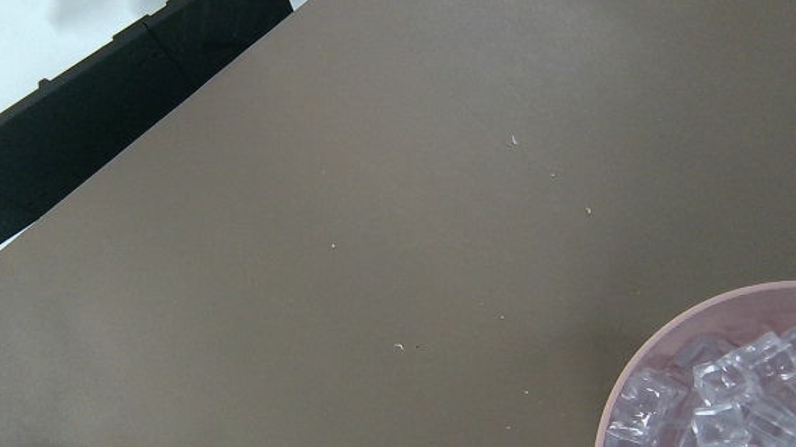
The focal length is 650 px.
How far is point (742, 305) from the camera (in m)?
0.326
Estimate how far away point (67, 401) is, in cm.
46.9
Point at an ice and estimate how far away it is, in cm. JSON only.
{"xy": [719, 430], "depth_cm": 33.3}
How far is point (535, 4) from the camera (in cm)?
48.4
